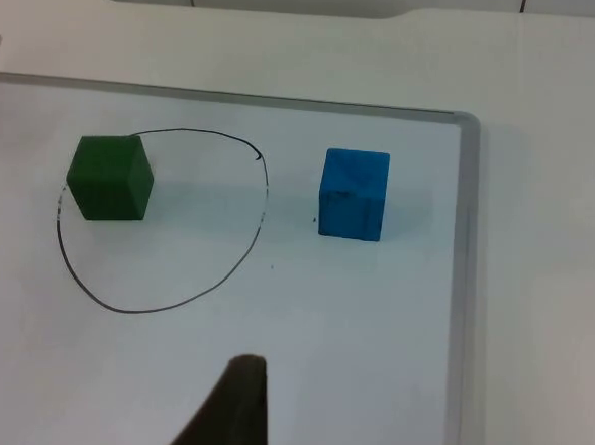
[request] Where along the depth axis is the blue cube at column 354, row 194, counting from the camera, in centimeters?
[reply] 44.1 centimeters
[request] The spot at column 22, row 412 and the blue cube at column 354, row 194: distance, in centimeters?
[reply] 26.4 centimeters
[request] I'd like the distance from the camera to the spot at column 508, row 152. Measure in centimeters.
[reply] 54.4 centimeters
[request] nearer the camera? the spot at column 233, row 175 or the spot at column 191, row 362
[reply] the spot at column 191, row 362
